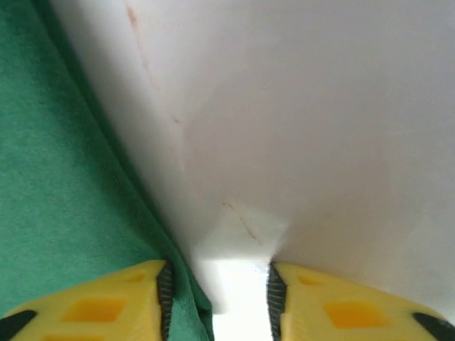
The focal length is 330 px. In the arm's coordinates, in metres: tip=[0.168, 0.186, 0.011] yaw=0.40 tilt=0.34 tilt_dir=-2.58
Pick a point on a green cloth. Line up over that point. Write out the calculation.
Green cloth: at (51, 213)
Spot straight below the gripper: (221, 277)
Gap right in the picture ≈ -0.046 m
Gap up in the picture ≈ 0.018 m
Picture right, in the arm's axes = (cos(yaw), sin(yaw)) = (cos(0.40), sin(0.40)) = (0.921, 0.389)
Picture up, in the arm's axes = (-sin(yaw), cos(yaw)) = (-0.389, 0.921)
Move = gap right · picture right + gap up · picture up = -0.046 · (0.921, 0.389) + 0.018 · (-0.389, 0.921) = (-0.049, -0.001) m
New position = tip + move = (0.168, 0.186) + (-0.049, -0.001) = (0.119, 0.185) m
Distance to move = √((-0.049)² + (-0.001)²) = 0.049 m
Lined up to begin with (within 0.02 m)? 0.049 ≥ 0.02, so no
